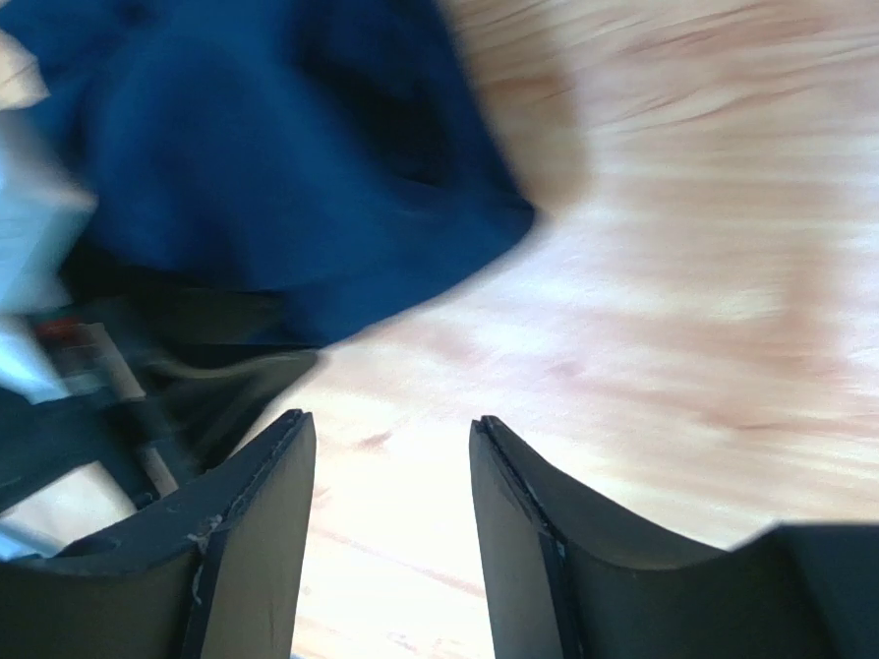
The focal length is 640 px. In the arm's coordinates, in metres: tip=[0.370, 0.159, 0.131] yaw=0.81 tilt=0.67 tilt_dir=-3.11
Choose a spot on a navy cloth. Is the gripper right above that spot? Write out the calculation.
Navy cloth: at (379, 188)
Going straight down, the gripper lands at: (542, 286)
Offset right in the picture ≈ -0.053 m
Offset up in the picture ≈ 0.037 m
Picture right, in the arm's axes = (cos(yaw), sin(yaw)) = (cos(0.81), sin(0.81)) = (0.689, 0.724)
Picture up, in the arm's axes = (-sin(yaw), cos(yaw)) = (-0.724, 0.689)
Move = offset right * picture right + offset up * picture up = -0.053 * (0.689, 0.724) + 0.037 * (-0.724, 0.689) = (-0.063, -0.013) m
New position = tip + move = (0.370, 0.159) + (-0.063, -0.013) = (0.307, 0.146) m
Length of the move = sqrt((-0.063)^2 + (-0.013)^2) = 0.064 m
Lined up (within 0.02 m)? 0.064 >= 0.02, so no
